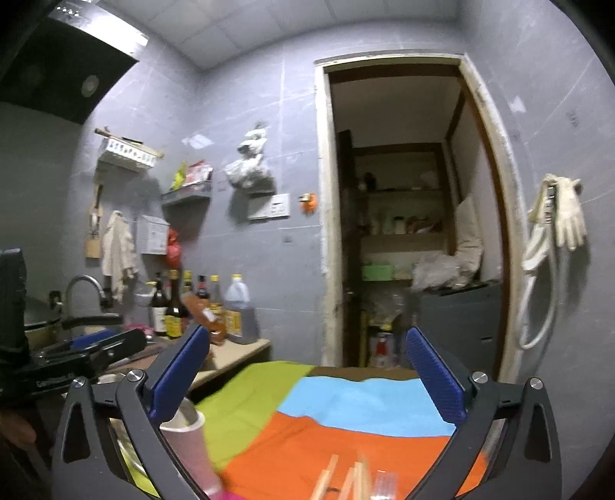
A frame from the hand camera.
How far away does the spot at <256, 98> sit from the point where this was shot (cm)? About 93.3 cm
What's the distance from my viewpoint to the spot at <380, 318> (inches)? About 75.0 in
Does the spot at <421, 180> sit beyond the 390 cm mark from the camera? No
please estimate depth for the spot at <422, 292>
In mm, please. About 1104 mm
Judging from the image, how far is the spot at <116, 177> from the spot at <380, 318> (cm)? About 204.9 cm
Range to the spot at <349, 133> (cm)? About 161.0 cm
